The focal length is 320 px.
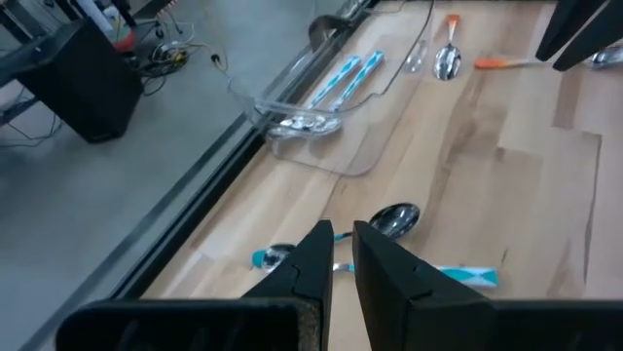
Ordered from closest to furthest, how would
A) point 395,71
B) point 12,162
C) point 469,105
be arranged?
point 469,105 < point 395,71 < point 12,162

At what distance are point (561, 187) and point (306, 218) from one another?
0.814ft

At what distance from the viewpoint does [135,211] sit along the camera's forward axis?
5.428ft

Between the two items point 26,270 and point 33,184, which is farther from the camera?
point 33,184

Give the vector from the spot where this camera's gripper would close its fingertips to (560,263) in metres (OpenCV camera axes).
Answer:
(0.190, 0.050, 0.145)

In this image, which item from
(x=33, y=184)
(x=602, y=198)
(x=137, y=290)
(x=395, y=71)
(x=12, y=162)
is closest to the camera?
(x=602, y=198)

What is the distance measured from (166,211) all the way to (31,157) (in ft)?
4.86

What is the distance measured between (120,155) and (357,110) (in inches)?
80.98

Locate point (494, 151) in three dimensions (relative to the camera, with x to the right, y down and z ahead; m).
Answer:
(0.192, -0.029, 0.336)

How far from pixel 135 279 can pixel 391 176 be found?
0.966ft

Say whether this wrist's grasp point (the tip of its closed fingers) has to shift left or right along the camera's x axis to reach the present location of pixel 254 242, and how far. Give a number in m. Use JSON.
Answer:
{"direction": "left", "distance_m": 0.074}

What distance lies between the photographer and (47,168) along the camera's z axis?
83.73 inches

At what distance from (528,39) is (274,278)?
523 millimetres

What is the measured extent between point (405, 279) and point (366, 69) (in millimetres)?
434

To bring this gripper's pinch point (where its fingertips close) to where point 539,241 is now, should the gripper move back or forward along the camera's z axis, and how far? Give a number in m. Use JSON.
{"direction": "forward", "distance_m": 0.159}

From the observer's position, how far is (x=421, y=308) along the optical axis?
0.177ft

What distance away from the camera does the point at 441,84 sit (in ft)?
1.38

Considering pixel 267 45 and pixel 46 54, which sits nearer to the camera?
pixel 46 54

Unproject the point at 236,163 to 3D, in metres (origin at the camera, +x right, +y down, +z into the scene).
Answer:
(-0.100, -0.019, 0.401)

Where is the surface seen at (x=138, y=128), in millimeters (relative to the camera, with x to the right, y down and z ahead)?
(-1213, -346, 2163)

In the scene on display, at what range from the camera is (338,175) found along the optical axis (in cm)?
36.7

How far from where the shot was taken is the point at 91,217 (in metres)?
1.71

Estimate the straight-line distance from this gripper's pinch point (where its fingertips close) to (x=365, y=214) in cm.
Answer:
22.2

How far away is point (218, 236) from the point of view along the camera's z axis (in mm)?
355

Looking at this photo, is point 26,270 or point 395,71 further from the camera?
point 26,270

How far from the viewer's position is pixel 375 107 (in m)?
0.42

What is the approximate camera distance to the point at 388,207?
31.0 cm
